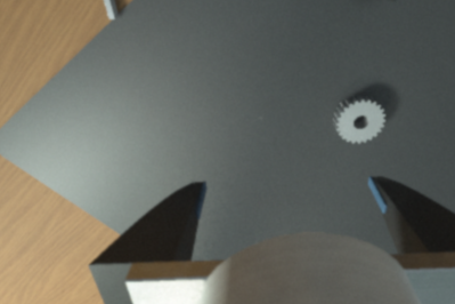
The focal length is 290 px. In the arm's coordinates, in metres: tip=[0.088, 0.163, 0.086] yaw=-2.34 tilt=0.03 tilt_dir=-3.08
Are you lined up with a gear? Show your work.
Gear: pixel (364, 125)
Spot straight below the gripper: (275, 110)
Error right in the image: about 0.060 m
Error up in the image: about -0.012 m
Image right, in the arm's axes = (cos(yaw), sin(yaw)) = (cos(-2.34), sin(-2.34)) = (-0.696, -0.718)
Image up, in the arm's axes = (-sin(yaw), cos(yaw)) = (0.718, -0.696)
Move = error right * image right + error up * image up = 0.060 * (-0.696, -0.718) + (-0.012) * (0.718, -0.696) = (-0.050, -0.035) m
Goal = tip + move = (0.088, 0.163) + (-0.050, -0.035) = (0.038, 0.128) m
Length of the move = sqrt((-0.050)^2 + (-0.035)^2) = 0.061 m
Lined up (within 0.02 m)? 0.061 >= 0.02, so no
